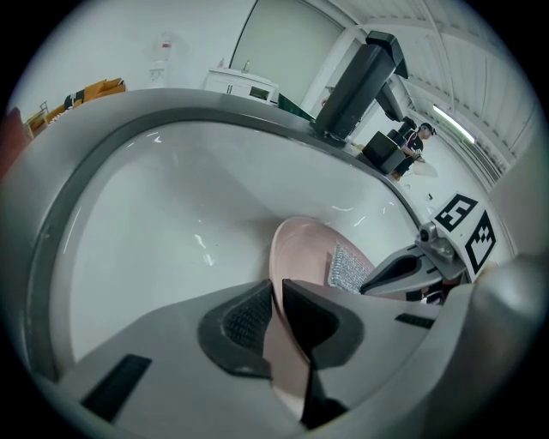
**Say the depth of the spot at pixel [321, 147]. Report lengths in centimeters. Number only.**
13.9

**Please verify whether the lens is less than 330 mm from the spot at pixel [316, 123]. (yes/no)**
yes

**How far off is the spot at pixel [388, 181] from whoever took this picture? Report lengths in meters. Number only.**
0.233

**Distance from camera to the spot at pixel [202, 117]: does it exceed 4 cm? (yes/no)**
yes

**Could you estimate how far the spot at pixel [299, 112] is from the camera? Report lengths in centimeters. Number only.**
166.9

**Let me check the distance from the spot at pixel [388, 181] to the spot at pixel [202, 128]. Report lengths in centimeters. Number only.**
34.8

